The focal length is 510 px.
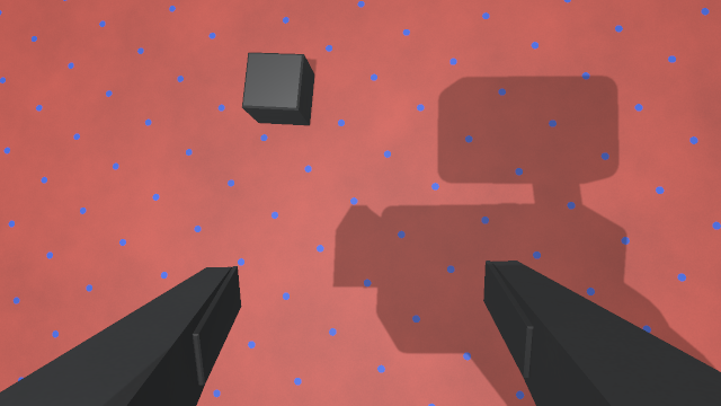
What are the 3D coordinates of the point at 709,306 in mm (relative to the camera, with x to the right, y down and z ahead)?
(195, 58, 284)

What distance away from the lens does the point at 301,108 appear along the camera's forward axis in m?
0.30

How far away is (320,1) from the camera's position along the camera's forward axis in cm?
33.4

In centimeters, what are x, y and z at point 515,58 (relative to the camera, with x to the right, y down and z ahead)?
(9.6, -8.9, 31.5)

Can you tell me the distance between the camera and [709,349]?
282 mm

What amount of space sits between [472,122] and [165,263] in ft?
0.69

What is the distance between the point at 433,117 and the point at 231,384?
204 mm

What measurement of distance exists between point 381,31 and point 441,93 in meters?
0.06

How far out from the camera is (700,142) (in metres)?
0.30

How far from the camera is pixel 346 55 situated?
12.88 inches

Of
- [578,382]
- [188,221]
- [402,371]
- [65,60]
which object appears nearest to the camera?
[578,382]

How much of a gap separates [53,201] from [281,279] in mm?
163

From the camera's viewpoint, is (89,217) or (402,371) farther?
(89,217)

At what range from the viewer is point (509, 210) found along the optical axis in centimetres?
30.3

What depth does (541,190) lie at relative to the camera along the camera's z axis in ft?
0.99

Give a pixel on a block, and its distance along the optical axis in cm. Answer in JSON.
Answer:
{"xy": [278, 88], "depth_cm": 29.3}

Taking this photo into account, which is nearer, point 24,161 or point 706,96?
point 706,96

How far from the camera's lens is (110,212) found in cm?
33.1
